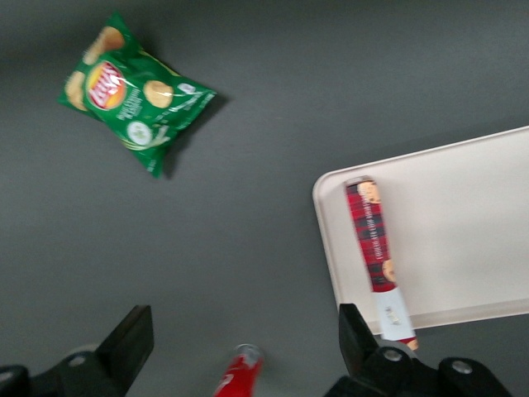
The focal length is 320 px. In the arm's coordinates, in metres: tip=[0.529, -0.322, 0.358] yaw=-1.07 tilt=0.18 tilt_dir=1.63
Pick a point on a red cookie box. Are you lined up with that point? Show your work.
Red cookie box: at (376, 252)
Spot straight below the gripper: (294, 215)
Offset right in the image ≈ 0.111 m
Offset up in the image ≈ -0.035 m
Image right, in the arm's axes = (cos(yaw), sin(yaw)) = (cos(-1.07), sin(-1.07)) = (0.480, -0.877)
Image up, in the arm's axes = (-sin(yaw), cos(yaw)) = (0.877, 0.480)
Move = offset right × image right + offset up × image up = 0.111 × (0.480, -0.877) + (-0.035) × (0.877, 0.480) = (0.023, -0.114) m
Target = tip + move = (0.529, -0.322) + (0.023, -0.114) = (0.552, -0.436) m
Length of the move = √(0.023² + (-0.114)²) = 0.116 m
Lined up (within 0.02 m)? 0.116 ≥ 0.02, so no
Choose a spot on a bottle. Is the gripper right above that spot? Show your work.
Bottle: at (240, 376)
Spot straight below the gripper: (294, 215)
Offset right in the image ≈ -0.076 m
Offset up in the image ≈ -0.230 m
Image right, in the arm's axes = (cos(yaw), sin(yaw)) = (cos(-1.07), sin(-1.07)) = (0.480, -0.877)
Image up, in the arm's axes = (-sin(yaw), cos(yaw)) = (0.877, 0.480)
Move = offset right × image right + offset up × image up = -0.076 × (0.480, -0.877) + (-0.230) × (0.877, 0.480) = (-0.238, -0.044) m
Target = tip + move = (0.529, -0.322) + (-0.238, -0.044) = (0.291, -0.366) m
Length of the move = √((-0.238)² + (-0.044)²) = 0.242 m
Lined up (within 0.02 m)? 0.242 ≥ 0.02, so no
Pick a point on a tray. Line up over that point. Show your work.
Tray: at (471, 215)
Spot straight below the gripper: (294, 215)
Offset right in the image ≈ 0.261 m
Offset up in the image ≈ 0.003 m
Image right, in the arm's axes = (cos(yaw), sin(yaw)) = (cos(-1.07), sin(-1.07)) = (0.480, -0.877)
Image up, in the arm's axes = (-sin(yaw), cos(yaw)) = (0.877, 0.480)
Move = offset right × image right + offset up × image up = 0.261 × (0.480, -0.877) + 0.003 × (0.877, 0.480) = (0.128, -0.227) m
Target = tip + move = (0.529, -0.322) + (0.128, -0.227) = (0.657, -0.549) m
Length of the move = √(0.128² + (-0.227)²) = 0.261 m
Lined up to begin with (within 0.02 m)? 0.261 ≥ 0.02, so no
